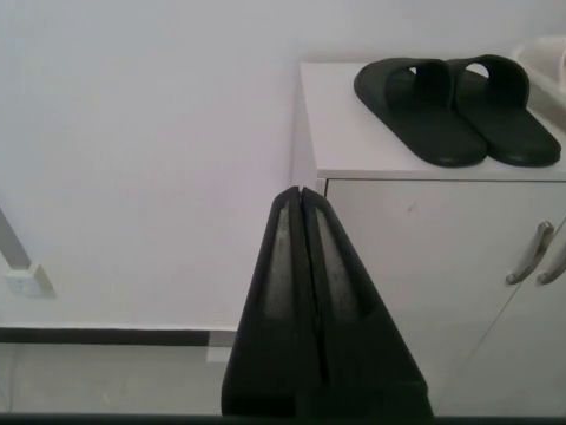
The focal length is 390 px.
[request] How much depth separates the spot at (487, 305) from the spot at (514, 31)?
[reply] 74mm.
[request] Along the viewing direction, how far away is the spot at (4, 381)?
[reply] 847mm.
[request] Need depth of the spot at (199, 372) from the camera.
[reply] 897mm.
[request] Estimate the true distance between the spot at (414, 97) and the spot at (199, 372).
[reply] 780mm.
